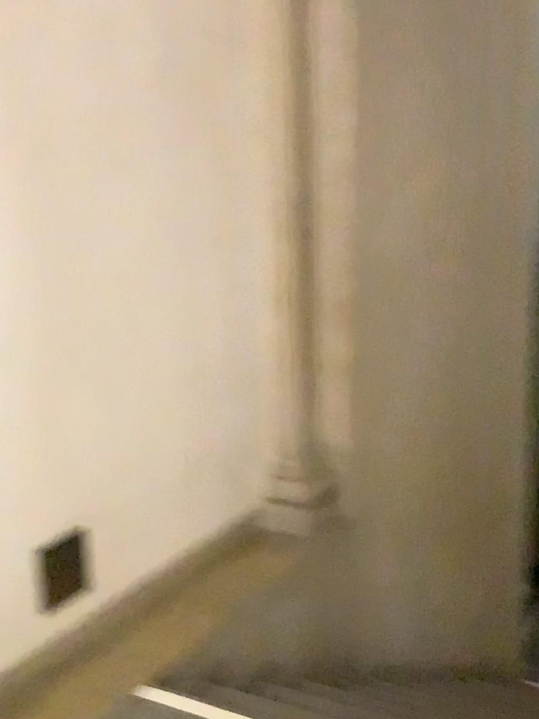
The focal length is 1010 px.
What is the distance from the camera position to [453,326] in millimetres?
4517

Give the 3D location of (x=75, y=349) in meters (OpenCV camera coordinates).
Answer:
(-0.55, -0.03, 2.88)

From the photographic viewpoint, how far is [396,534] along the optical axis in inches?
167

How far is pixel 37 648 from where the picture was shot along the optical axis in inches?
112

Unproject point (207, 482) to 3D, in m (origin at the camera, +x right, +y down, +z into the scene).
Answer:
(-0.22, 0.43, 3.53)

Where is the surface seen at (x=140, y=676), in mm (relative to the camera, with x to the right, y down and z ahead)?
(-372, 920, 2912)

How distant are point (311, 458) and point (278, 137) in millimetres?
1211

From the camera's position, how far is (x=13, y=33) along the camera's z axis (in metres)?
2.58

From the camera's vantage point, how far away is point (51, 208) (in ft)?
9.04

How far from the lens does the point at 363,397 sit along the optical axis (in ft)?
12.9

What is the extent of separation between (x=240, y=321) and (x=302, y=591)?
1005 mm

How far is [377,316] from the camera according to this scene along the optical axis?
3.92 metres

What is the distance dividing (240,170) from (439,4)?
4.19 ft

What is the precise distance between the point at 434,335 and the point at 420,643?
1.35 metres

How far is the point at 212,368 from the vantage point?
3.50 m

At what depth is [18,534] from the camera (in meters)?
2.76

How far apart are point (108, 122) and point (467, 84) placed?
2048mm
